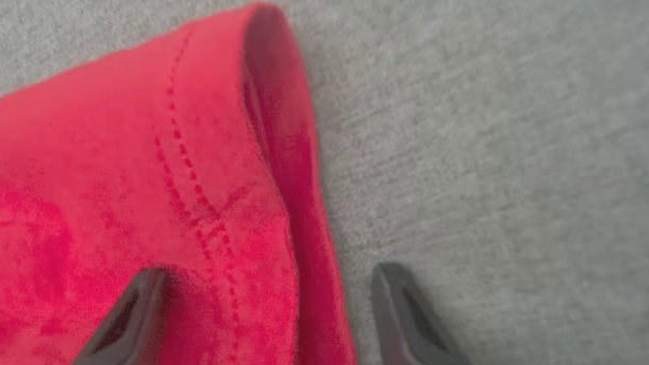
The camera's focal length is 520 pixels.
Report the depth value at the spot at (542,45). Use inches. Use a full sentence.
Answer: The range from the camera to the spot at (542,45) is 3.1 inches.
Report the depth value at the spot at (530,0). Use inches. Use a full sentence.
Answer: The range from the camera to the spot at (530,0) is 3.1 inches.
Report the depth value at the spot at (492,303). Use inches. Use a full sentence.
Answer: The range from the camera to the spot at (492,303) is 3.1 inches.
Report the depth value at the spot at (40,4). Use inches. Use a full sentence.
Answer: The range from the camera to the spot at (40,4) is 4.8 inches.
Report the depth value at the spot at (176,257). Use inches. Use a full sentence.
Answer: The range from the camera to the spot at (176,257) is 3.5 inches.
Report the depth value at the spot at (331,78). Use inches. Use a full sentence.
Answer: The range from the camera to the spot at (331,78) is 3.5 inches.
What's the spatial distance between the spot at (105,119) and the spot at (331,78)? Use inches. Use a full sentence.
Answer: The direct distance between the spot at (105,119) and the spot at (331,78) works out to 1.6 inches.
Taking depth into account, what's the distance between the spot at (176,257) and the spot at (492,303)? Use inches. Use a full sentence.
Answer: The straight-line distance between the spot at (176,257) and the spot at (492,303) is 2.0 inches.
